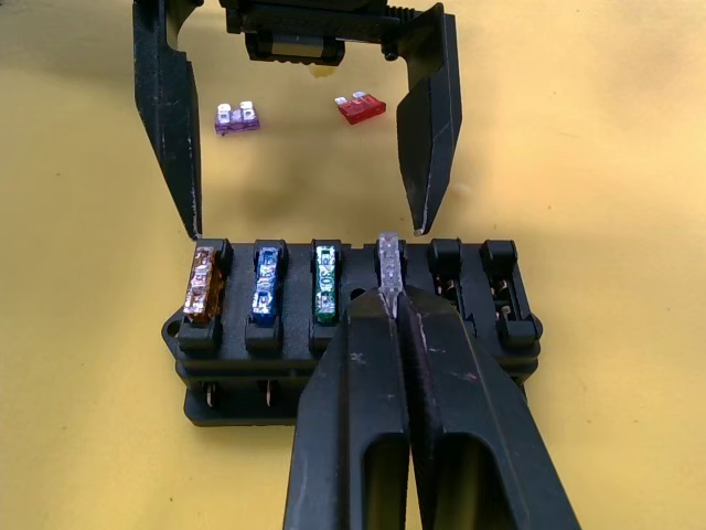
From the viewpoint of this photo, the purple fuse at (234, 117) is 0.178 m away.
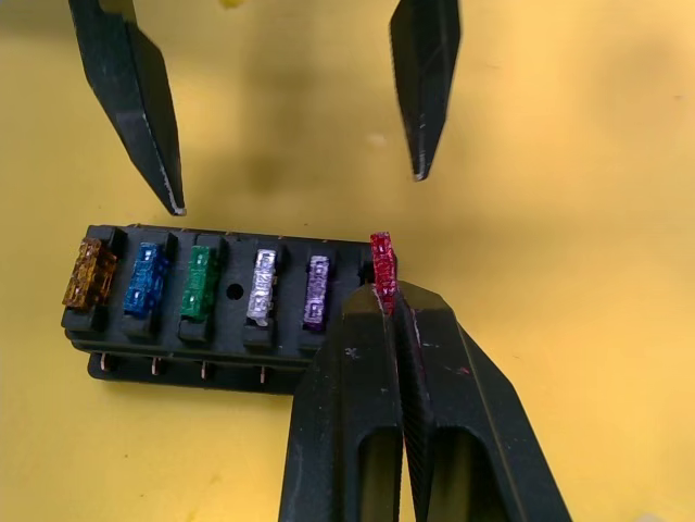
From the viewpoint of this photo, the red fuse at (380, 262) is 0.104 m away.
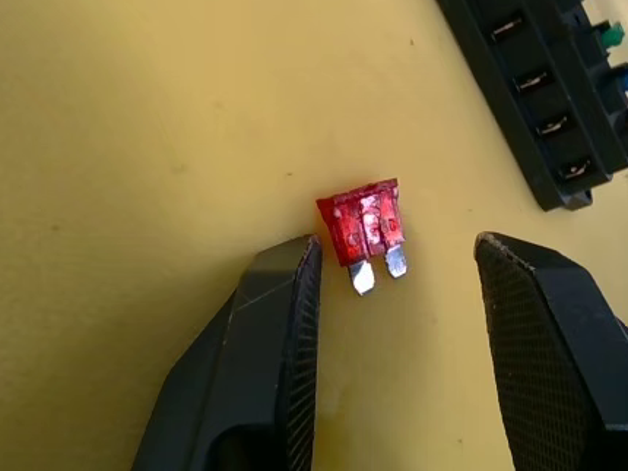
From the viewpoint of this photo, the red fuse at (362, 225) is 0.103 m away.
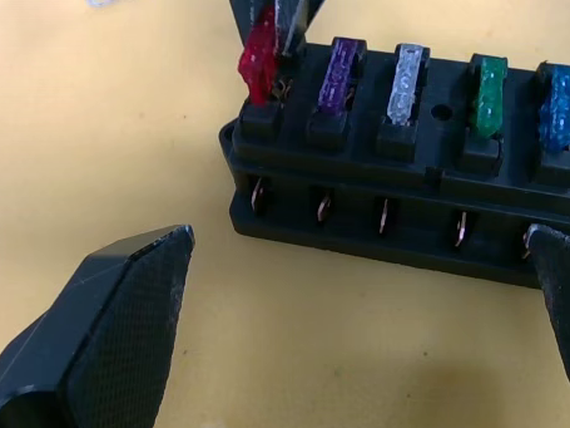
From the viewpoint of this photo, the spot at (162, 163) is 0.149 m away.
